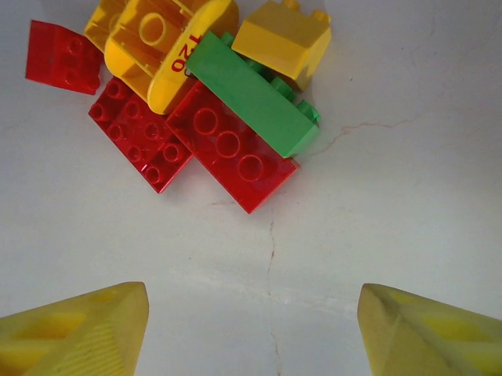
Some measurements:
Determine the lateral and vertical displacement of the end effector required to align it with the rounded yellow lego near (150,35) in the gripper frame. left by 4.6 cm, then up by 7.2 cm
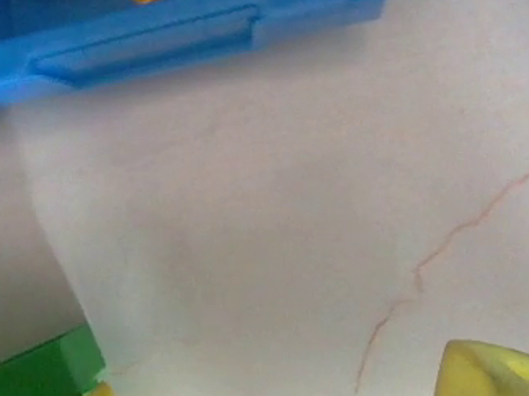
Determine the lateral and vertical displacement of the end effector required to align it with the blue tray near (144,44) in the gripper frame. left by 1.7 cm, then up by 0.7 cm
